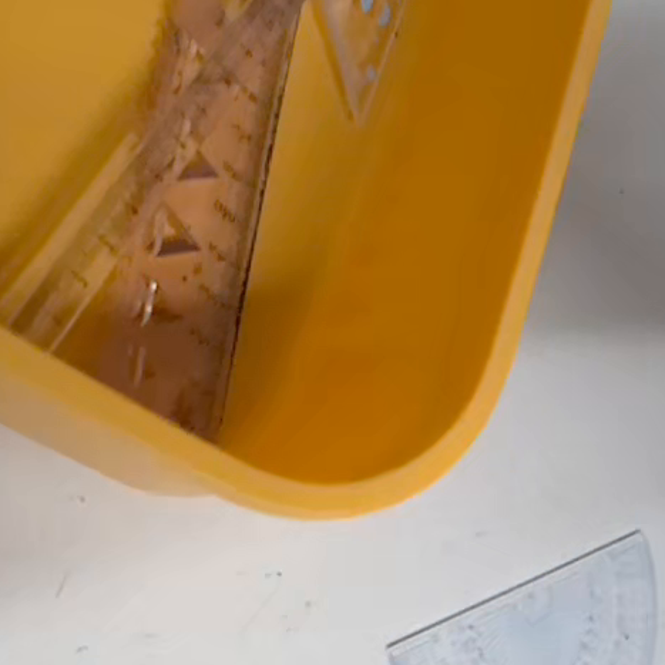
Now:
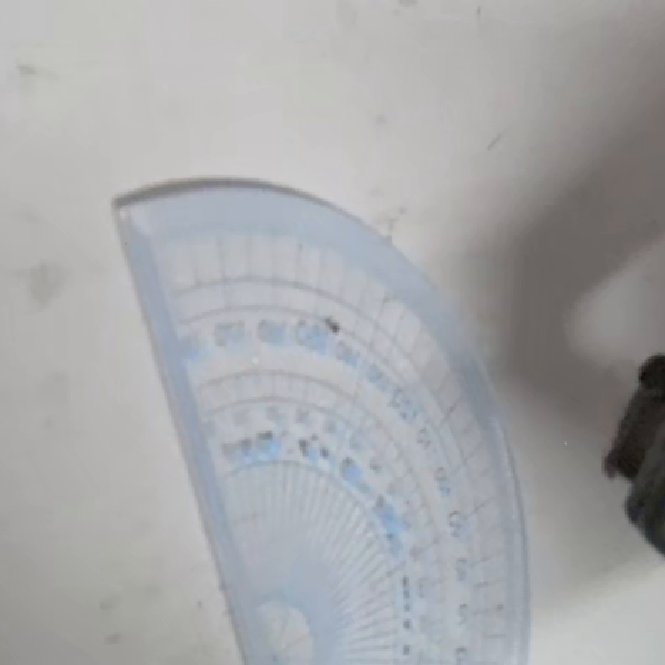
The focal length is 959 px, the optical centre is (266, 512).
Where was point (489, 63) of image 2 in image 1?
[523, 555]
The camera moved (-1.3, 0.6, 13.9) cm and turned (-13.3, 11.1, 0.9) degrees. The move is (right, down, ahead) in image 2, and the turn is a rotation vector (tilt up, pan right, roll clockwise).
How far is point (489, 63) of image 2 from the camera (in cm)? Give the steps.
Match in image 1: (523, 555)
Lens distortion: small, but non-square pixels can throw off triangulation
Depth ≈ 13.7 cm
